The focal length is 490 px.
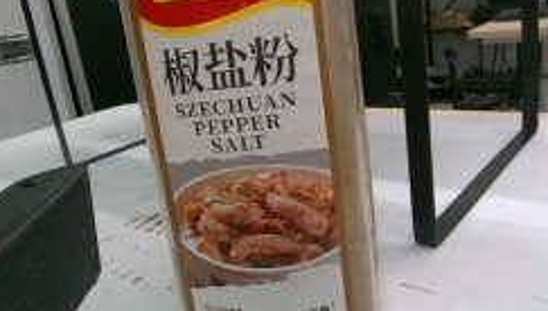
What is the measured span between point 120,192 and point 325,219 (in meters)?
0.28

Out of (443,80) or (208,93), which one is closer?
(208,93)

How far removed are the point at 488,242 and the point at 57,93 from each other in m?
2.01

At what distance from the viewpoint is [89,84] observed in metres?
2.04

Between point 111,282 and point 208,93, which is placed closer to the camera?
point 208,93

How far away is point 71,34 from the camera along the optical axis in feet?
6.50

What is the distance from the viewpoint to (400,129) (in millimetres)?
438

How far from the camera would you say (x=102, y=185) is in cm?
41.7

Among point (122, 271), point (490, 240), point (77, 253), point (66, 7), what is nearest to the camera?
point (77, 253)

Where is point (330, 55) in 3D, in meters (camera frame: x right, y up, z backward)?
(0.016, 0.028, -0.138)

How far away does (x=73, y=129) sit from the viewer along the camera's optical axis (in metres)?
0.67

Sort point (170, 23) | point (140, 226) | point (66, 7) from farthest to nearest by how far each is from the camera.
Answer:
point (66, 7), point (140, 226), point (170, 23)

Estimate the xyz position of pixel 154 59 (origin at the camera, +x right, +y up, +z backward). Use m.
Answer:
(-0.035, 0.028, -0.145)

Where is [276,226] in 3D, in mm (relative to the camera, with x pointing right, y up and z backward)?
(1, -21, -149)

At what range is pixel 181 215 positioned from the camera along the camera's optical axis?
15.7 cm

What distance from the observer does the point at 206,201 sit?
0.15m

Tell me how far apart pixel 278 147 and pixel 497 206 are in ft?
0.59

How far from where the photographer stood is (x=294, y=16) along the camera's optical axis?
0.13m

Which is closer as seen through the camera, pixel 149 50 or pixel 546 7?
pixel 149 50

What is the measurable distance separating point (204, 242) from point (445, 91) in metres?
3.02

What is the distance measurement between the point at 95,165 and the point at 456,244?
0.36 m

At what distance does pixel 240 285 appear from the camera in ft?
0.51

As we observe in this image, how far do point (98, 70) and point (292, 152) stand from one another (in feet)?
6.86
